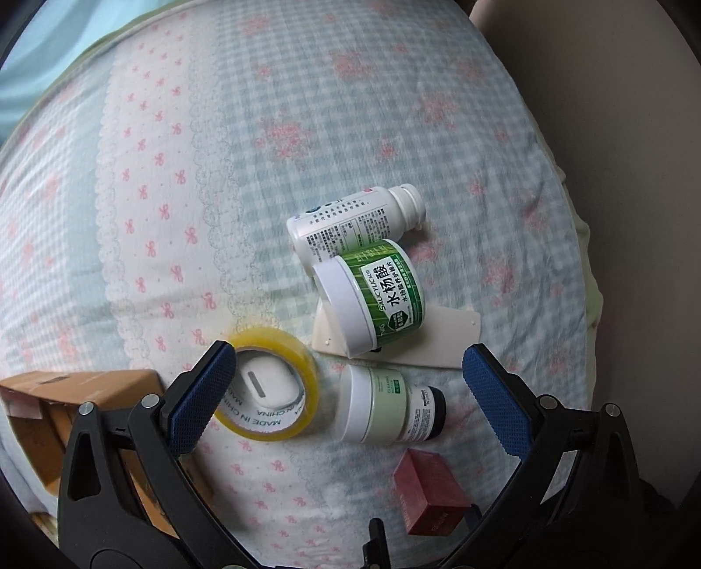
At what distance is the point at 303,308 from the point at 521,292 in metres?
0.23

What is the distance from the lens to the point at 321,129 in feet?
0.77

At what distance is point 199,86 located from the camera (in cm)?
21.8

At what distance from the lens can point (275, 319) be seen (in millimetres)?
226

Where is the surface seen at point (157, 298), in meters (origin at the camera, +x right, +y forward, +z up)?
(-0.184, 0.207, -0.029)

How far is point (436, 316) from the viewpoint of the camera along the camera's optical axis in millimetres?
228

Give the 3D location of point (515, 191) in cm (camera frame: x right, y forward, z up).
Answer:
(18.4, 25.4, 8.5)

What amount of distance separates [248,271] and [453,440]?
0.27 m

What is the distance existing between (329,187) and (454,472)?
34.3 centimetres

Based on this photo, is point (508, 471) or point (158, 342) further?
point (508, 471)

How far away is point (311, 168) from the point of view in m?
0.23

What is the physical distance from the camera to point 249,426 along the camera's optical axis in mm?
187

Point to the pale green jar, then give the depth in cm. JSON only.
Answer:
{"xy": [388, 405], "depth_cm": 17.8}

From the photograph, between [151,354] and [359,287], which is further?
[151,354]

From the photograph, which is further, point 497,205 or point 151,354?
point 497,205

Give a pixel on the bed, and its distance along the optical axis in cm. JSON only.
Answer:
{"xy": [175, 175], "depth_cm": 21.3}

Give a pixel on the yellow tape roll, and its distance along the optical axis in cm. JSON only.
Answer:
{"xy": [272, 390], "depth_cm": 20.6}

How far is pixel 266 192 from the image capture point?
225mm

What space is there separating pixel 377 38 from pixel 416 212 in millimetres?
250

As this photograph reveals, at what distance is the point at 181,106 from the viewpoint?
8.45 inches
